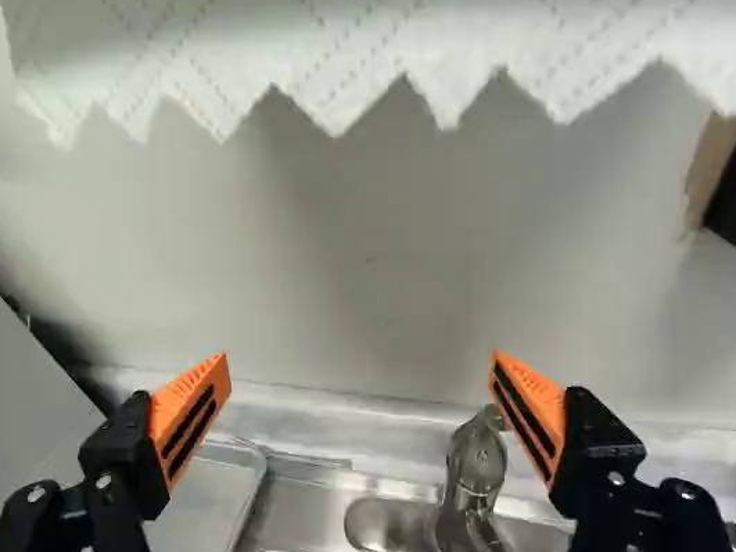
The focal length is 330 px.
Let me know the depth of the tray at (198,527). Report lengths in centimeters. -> About 38.8 cm.
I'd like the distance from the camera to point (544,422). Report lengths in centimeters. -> About 12.8 cm.
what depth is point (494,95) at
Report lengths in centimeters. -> About 22.0 cm.
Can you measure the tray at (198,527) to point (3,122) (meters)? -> About 0.477 m.
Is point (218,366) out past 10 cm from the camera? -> Yes.
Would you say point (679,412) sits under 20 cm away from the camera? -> No.
